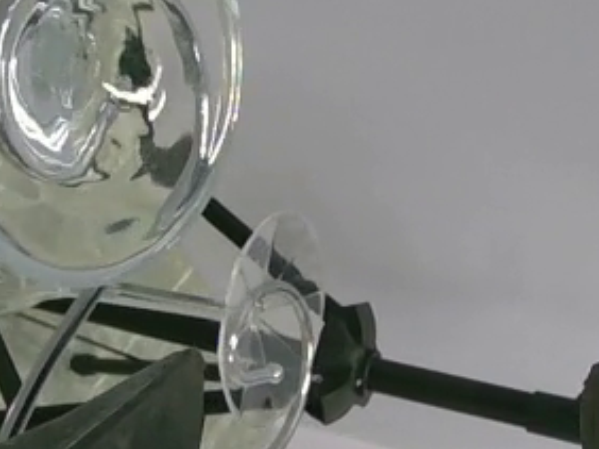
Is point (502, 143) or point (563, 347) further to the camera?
point (563, 347)

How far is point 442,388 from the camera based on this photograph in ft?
1.392

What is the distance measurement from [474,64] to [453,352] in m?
0.365

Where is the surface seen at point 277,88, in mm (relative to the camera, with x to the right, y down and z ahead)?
(-14, -95, 600)

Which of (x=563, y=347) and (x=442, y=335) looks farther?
(x=442, y=335)

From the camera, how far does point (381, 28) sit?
52.2cm

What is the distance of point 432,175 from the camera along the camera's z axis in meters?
0.617

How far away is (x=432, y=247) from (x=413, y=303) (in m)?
0.092

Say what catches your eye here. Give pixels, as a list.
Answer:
- wine glass (79, 75)

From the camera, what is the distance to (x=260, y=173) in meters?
0.687

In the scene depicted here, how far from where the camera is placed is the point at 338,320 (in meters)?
0.434

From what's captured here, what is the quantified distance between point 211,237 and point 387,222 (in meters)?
0.187

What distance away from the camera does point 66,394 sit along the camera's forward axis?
69.9 cm

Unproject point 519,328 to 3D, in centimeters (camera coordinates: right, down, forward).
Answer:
(19.8, 9.4, 72.9)

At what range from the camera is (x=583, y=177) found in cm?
55.9

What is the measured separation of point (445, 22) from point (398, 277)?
29.3cm

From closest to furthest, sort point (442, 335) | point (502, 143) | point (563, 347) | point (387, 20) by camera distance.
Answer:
point (387, 20), point (502, 143), point (563, 347), point (442, 335)

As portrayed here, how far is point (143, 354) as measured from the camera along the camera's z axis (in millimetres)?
783
